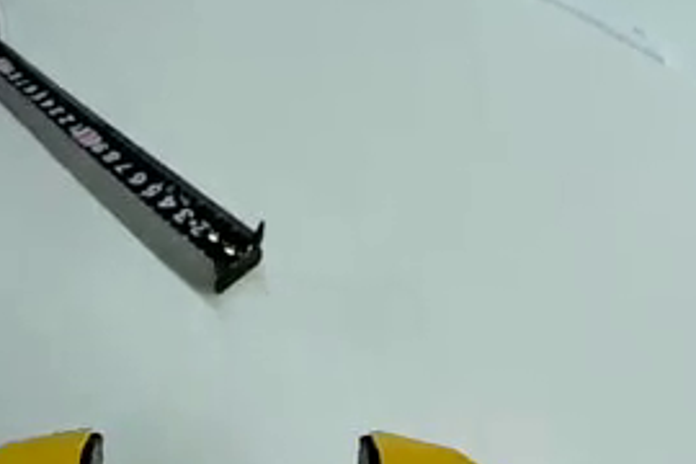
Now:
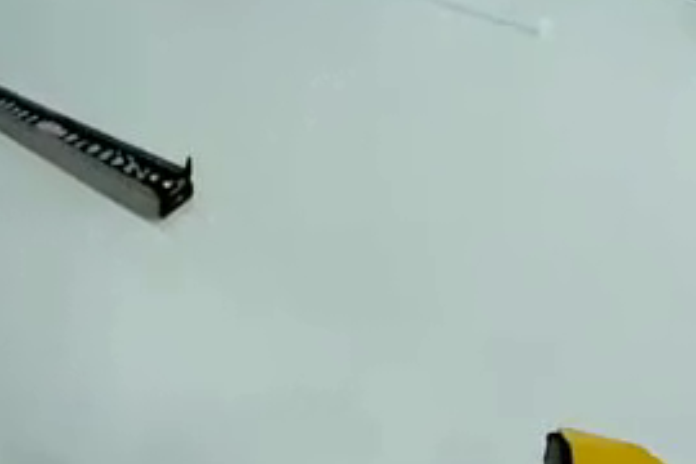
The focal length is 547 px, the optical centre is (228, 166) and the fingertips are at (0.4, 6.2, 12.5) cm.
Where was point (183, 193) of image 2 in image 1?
[248, 263]
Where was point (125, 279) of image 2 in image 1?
[165, 378]
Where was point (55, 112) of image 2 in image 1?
[95, 115]
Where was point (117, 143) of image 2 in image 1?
[170, 176]
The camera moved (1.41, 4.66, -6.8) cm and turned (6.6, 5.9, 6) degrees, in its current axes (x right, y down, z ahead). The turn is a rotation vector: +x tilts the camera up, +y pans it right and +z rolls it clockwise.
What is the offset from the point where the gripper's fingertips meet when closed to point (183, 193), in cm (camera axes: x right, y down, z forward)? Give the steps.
Match in image 1: (248, 263)
Lens distortion: small
With the camera's turn undone = (248, 263) rotated by (-6.6, -5.9, -6) degrees = (205, 330)
Parallax in y = 330 - 193 = 137 px
Pixels from centre = 330 - 166 = 164 px
Depth = (focal length × move down - pixels from centre × move ahead) / parallax = (547 × 4.66 - 164 × (-6.8)) / 137 = (2549.02 - (-1115.2)) / 137 = 3664.22 / 137 = 26.7 cm
Right of the camera = (x - centre x) × depth / focal length = (183 - 228) × 26.7 / 547 = -2.2 cm
Down from the camera = (y - centre y) × depth / focal length = (193 - 166) × 26.7 / 547 = 1.3 cm
Offset = (right, down, depth) - fingertips = (-2.2, 1.3, 26.7) - (0.4, 6.2, 12.5) = (-2.6, -4.9, 14.2) cm
Between the fingers? no
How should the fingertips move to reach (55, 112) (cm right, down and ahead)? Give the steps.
Match in image 1: (95, 115)
Lens distortion: small
With the camera's turn undone = (95, 115) rotated by (-6.6, -5.9, -6) degrees = (33, 195)
Parallax in y = 195 - 112 = 83 px
Pixels from centre = 195 - 166 = 29 px
Depth = (focal length × move down - pixels from centre × move ahead) / parallax = (547 × 4.66 - 29 × (-6.8)) / 83 = (2549.02 - (-197.2)) / 83 = 2746.22 / 83 = 33.1 cm
Right of the camera ≈ -10.9 cm
Down from the camera ≈ -3.4 cm
Offset = (right, down, depth) - fingertips = (-10.9, -3.4, 33.1) - (0.4, 6.2, 12.5) = (-11.3, -9.6, 20.6) cm
Between the fingers? no
